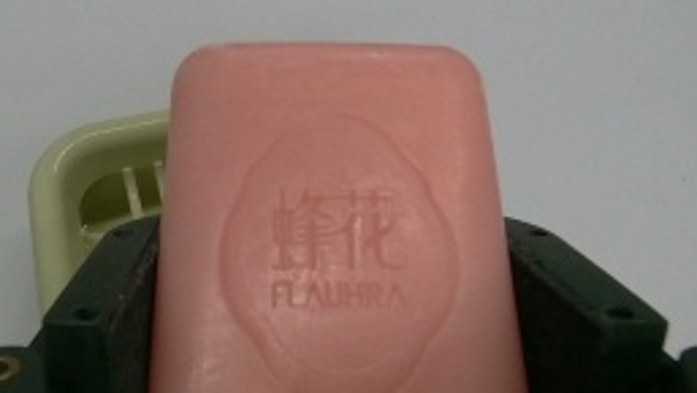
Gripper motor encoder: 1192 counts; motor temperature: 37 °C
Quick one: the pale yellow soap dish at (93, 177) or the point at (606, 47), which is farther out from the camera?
That would be the point at (606, 47).
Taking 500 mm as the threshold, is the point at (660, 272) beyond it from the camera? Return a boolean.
False
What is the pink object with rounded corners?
A bar of soap
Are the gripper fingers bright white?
No, the gripper fingers are dark, nearly black.
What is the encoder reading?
1192 counts
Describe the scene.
A pink bar of soap embossed with Chinese characters and the word FLAUHRA is held between two dark gripper fingers. Behind it on the left is a pale yellow-green soap dish with slats, against a plain light grey surface.
